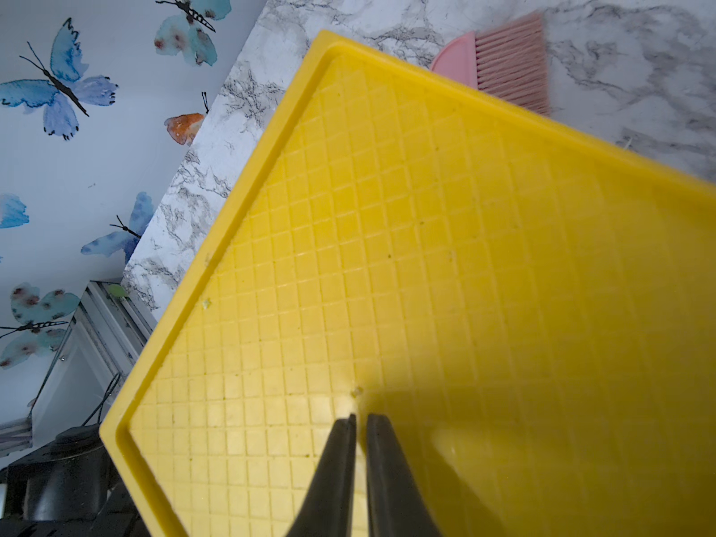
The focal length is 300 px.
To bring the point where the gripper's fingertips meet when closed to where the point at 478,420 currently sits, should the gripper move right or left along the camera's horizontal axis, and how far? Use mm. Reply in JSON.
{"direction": "right", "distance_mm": 35}

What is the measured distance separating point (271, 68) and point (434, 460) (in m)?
0.499

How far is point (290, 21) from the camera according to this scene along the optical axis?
0.432 meters

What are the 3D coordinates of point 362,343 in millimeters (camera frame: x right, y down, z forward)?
(1, 24, 103)

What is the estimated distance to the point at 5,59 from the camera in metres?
0.344

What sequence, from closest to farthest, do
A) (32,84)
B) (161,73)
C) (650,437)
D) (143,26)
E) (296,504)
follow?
1. (650,437)
2. (296,504)
3. (32,84)
4. (143,26)
5. (161,73)

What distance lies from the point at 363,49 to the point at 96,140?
52.7 cm

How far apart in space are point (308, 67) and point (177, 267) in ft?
1.425

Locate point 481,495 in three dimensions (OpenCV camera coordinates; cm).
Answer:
(3.4, 5.7, 8.3)

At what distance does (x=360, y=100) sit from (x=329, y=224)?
45 mm

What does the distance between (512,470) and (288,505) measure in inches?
3.04

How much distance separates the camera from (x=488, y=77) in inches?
12.20

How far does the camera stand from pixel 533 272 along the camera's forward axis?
84 mm

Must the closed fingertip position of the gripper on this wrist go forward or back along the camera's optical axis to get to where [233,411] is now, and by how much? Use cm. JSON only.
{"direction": "forward", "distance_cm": 2.5}

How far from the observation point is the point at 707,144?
24.7 cm

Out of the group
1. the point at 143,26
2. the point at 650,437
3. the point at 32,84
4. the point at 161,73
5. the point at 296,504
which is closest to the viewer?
the point at 650,437

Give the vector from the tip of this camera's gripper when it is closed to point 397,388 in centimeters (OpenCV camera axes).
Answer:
(1.3, -1.4, 0.1)

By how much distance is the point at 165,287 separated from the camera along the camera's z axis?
0.465 metres

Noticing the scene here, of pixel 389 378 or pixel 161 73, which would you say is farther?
pixel 161 73

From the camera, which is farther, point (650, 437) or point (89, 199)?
point (89, 199)

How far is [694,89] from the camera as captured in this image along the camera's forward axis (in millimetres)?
254

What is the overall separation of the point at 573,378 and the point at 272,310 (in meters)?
0.098

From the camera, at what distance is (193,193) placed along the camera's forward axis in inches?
18.33

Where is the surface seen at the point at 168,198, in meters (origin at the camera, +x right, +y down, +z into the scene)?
(-0.312, -0.107, 0.487)

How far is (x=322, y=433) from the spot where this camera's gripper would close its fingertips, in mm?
16

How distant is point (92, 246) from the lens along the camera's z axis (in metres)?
0.513

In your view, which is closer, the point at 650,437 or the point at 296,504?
the point at 650,437
